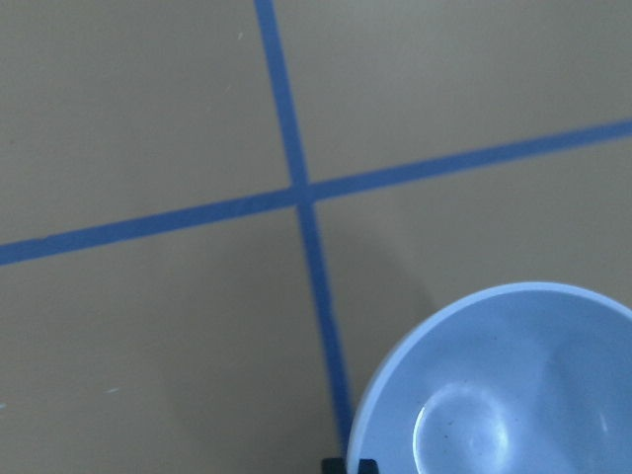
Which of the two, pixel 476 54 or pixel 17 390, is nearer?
pixel 17 390

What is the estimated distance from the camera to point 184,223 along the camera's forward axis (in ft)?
0.785

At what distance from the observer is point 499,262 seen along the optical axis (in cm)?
26.0

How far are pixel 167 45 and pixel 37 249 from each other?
0.410 ft

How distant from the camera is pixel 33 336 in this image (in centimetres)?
22.6

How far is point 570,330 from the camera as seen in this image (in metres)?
0.186

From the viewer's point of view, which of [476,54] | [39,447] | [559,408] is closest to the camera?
[559,408]

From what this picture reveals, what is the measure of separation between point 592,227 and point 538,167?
0.157 ft

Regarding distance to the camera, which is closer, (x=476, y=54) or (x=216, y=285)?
(x=216, y=285)

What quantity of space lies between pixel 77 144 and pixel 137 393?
0.429 ft

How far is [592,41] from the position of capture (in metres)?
0.278

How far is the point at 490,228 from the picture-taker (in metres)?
0.261

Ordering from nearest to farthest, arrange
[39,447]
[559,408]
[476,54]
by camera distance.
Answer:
[559,408] → [39,447] → [476,54]

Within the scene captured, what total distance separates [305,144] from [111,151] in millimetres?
102

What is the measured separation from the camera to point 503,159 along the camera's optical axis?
26.5cm

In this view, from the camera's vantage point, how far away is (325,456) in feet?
0.785

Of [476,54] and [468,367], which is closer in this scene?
[468,367]

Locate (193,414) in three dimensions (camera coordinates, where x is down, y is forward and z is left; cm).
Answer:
(8.9, 23.3, 6.2)

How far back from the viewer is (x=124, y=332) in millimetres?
232

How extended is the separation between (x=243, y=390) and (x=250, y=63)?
17.4cm

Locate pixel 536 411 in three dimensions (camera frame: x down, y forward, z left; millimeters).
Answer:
(77, 203, -98)

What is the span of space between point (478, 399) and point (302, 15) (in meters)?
0.219

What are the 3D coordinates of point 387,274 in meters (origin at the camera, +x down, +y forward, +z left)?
(0.019, 0.251, -0.039)
